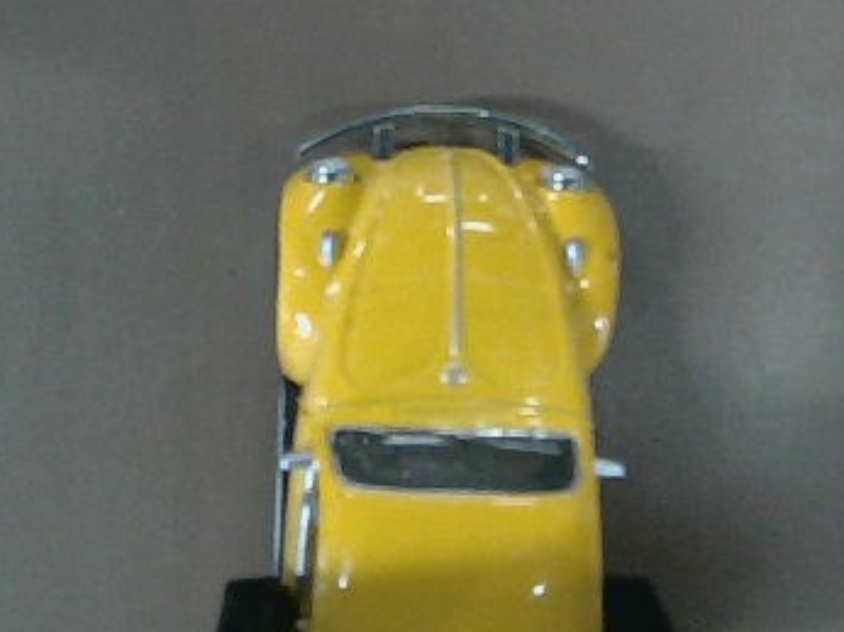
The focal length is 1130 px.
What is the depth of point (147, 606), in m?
0.183
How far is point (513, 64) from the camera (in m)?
0.183
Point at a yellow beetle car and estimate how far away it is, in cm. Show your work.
Position in the image: (450, 252)
Opposite edges: (281, 458), (593, 458)
Size in the image = 593 - 281 = 312 px
Actual size ≈ 3.9 cm
Distance = focal length · actual size / size in the image = 1130 · 3.9 / 312 = 14.1 cm
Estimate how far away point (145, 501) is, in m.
0.183
